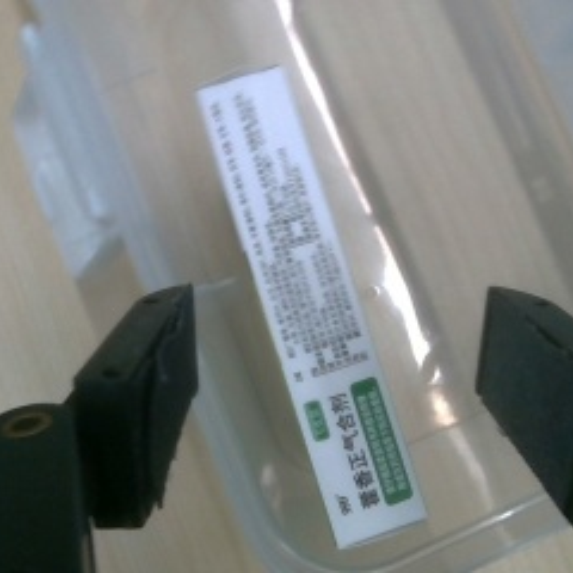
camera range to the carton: 151 mm
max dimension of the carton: 140 mm
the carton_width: 26 mm
